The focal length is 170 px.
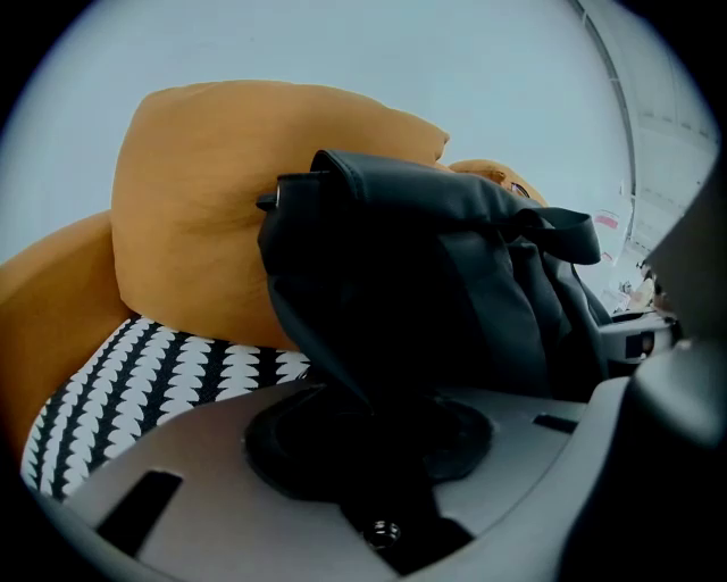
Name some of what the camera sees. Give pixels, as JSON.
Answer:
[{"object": "top strap", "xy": [562, 233]}, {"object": "orange cushions", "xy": [194, 206]}]

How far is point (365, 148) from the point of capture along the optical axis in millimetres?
146

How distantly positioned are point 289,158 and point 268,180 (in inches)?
1.08

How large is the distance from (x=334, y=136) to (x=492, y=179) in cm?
29.2

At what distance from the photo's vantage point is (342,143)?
13.8 cm

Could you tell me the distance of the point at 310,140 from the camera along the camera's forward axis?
0.416ft

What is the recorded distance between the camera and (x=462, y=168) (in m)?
0.295

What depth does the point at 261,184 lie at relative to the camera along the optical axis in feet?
0.429

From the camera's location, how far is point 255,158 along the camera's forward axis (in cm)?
11.9

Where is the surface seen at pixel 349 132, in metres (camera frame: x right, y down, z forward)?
(-0.014, -0.157, 0.134)

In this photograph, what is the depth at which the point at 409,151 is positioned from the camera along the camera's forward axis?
16.6 centimetres

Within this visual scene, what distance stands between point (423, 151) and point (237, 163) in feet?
0.687

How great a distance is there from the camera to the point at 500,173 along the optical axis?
226mm

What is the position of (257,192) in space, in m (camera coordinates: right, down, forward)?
(-0.099, -0.092, 0.133)

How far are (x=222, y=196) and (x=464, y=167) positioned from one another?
16.87 inches
